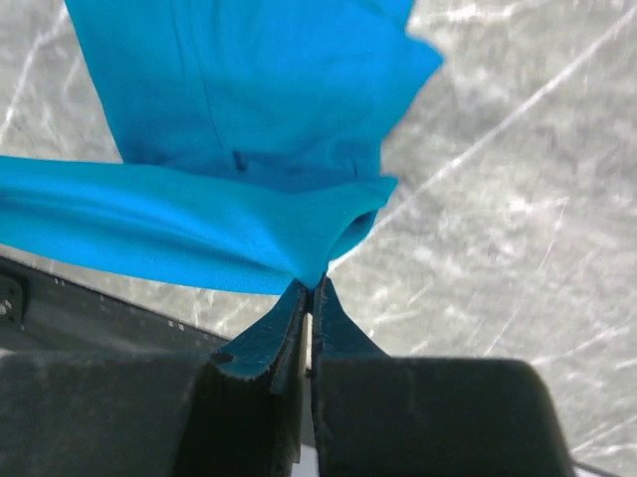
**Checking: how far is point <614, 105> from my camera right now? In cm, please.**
27.1 cm from the camera.

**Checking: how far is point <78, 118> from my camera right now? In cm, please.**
31.1 cm from the camera.

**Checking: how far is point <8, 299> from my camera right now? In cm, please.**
39.9 cm from the camera.

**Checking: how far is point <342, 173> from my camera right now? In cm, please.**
29.8 cm from the camera.

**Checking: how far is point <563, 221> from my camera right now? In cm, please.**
31.4 cm from the camera.

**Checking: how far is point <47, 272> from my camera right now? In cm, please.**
39.1 cm from the camera.

